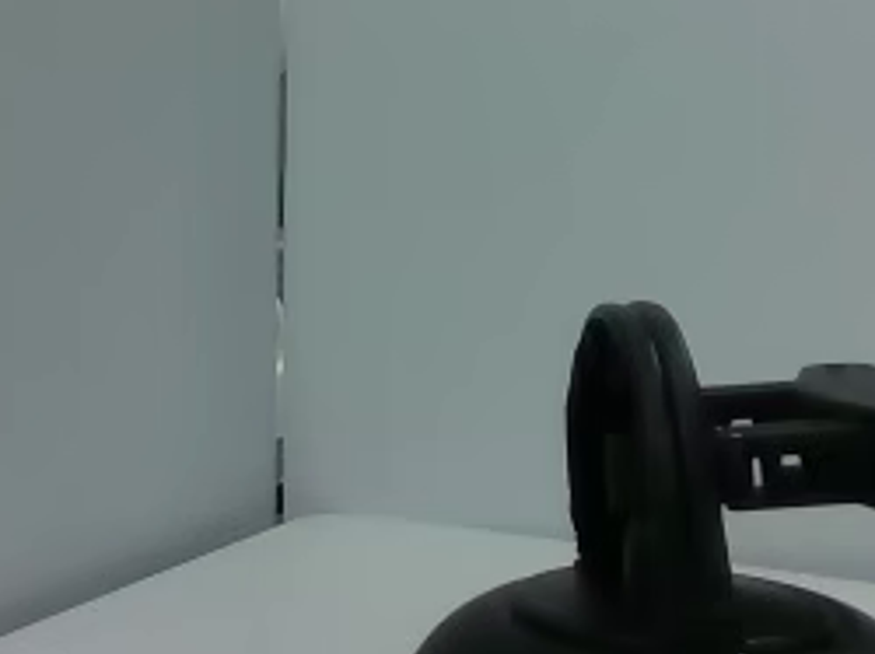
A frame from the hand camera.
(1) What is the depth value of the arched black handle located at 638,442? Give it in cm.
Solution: approximately 46.3 cm
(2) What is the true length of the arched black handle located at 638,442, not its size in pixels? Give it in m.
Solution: approximately 0.076 m
